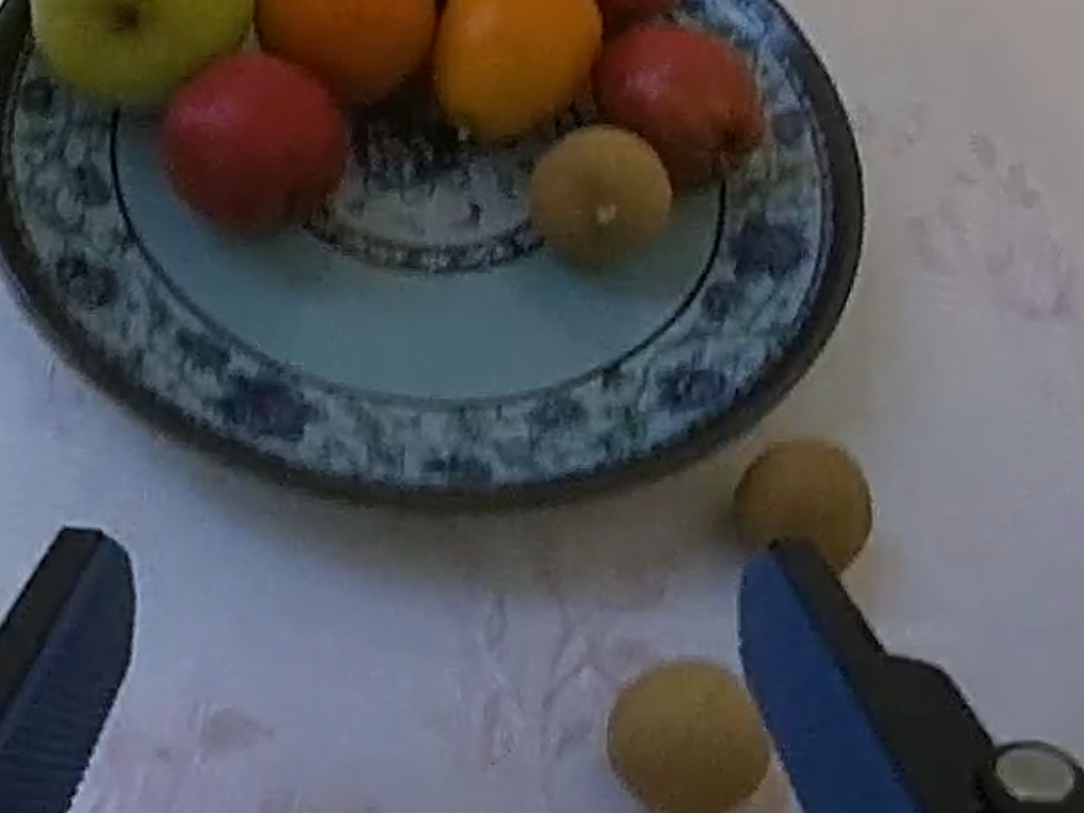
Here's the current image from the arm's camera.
Picture this frame reflected across its horizontal center line. On which side of the small brown fruit at <808, 492>, right or left, does the red fruit at <252, 136> land?
Answer: left
From the camera's view, is the claim 'the red fruit at <252, 136> is not left of the small brown fruit at <808, 492>' mistaken?
Answer: yes
